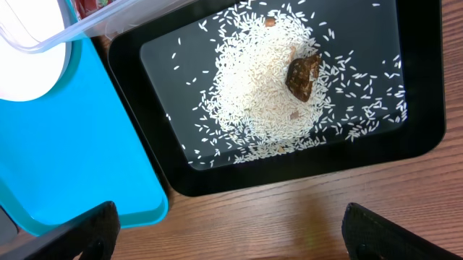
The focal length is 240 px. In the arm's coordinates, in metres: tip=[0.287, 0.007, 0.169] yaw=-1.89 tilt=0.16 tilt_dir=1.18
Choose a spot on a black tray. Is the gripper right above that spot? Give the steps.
Black tray: at (399, 144)
Spot straight below the gripper: (255, 98)
Offset right in the image ≈ 0.146 m
Offset up in the image ≈ -0.037 m
Image right, in the arm's axes = (cos(yaw), sin(yaw)) = (cos(-1.89), sin(-1.89)) = (-0.314, -0.949)
Image up, in the arm's axes = (-sin(yaw), cos(yaw)) = (0.949, -0.314)
Move = offset right * image right + offset up * image up = 0.146 * (-0.314, -0.949) + (-0.037) * (0.949, -0.314) = (-0.081, -0.127) m
Goal = tip + move = (0.287, 0.007) + (-0.081, -0.127) = (0.206, -0.120) m
Distance to move = sqrt((-0.081)^2 + (-0.127)^2) = 0.151 m
Lined up (within 0.02 m)? 0.151 >= 0.02, so no
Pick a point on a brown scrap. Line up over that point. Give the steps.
Brown scrap: at (304, 67)
Spot straight below the gripper: (255, 98)
Offset right in the image ≈ 0.043 m
Offset up in the image ≈ 0.035 m
Image right, in the arm's axes = (cos(yaw), sin(yaw)) = (cos(-1.89), sin(-1.89)) = (-0.314, -0.949)
Image up, in the arm's axes = (-sin(yaw), cos(yaw)) = (0.949, -0.314)
Move = offset right * image right + offset up * image up = 0.043 * (-0.314, -0.949) + 0.035 * (0.949, -0.314) = (0.020, -0.052) m
Goal = tip + move = (0.287, 0.007) + (0.020, -0.052) = (0.307, -0.045) m
Distance to move = sqrt(0.020^2 + (-0.052)^2) = 0.056 m
Lined up before the move (within 0.02 m)? 0.056 >= 0.02, so no
